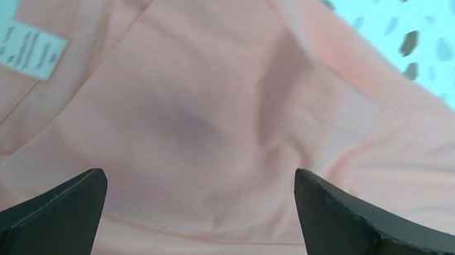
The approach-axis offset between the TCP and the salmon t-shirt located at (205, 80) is 7.4 centimeters.
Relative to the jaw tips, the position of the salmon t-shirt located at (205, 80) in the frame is higher.
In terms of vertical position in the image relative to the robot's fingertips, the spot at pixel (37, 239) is further down.
